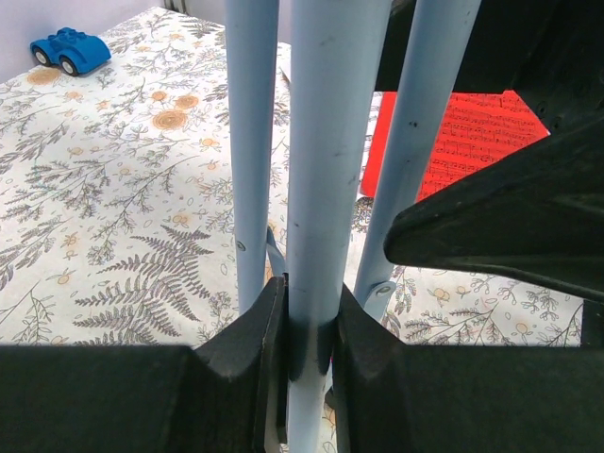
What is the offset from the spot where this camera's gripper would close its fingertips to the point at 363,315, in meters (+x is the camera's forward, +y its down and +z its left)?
(-0.047, 0.002, -0.013)

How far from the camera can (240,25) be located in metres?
0.10

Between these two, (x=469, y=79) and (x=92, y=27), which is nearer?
(x=469, y=79)

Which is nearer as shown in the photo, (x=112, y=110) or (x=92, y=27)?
(x=112, y=110)

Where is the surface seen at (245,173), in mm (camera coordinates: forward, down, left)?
(134, -17, 18)

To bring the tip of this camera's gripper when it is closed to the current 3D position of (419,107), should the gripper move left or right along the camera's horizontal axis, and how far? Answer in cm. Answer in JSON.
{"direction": "right", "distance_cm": 2.6}

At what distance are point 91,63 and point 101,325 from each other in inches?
15.21

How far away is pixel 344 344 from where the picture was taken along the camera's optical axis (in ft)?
0.28

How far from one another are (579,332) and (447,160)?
0.22 meters

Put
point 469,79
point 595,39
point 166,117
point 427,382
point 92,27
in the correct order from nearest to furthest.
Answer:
point 427,382 < point 595,39 < point 469,79 < point 166,117 < point 92,27

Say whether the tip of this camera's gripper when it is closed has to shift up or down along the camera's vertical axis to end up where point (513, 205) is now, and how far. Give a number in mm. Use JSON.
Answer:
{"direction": "up", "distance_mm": 25}

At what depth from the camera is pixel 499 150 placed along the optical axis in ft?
1.52

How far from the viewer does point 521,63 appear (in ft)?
0.49

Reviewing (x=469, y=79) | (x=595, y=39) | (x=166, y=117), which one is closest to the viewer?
(x=595, y=39)

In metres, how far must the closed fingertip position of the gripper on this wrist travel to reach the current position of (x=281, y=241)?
0.22

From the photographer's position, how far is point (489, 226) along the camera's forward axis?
3.31 inches

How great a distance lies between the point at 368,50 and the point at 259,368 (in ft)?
0.17

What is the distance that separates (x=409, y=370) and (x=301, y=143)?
4.6 centimetres

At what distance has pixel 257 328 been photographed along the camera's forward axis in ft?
0.31

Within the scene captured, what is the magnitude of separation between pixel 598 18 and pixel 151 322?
31.8 cm

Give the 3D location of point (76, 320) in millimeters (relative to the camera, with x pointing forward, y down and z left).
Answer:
(317, 73, 174)

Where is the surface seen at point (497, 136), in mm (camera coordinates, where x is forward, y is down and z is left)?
(482, -109, -238)

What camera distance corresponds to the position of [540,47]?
0.14m

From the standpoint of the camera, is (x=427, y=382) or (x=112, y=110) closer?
(x=427, y=382)

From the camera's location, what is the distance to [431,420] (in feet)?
0.10

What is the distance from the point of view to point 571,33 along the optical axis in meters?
0.13

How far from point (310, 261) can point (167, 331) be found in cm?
25.9
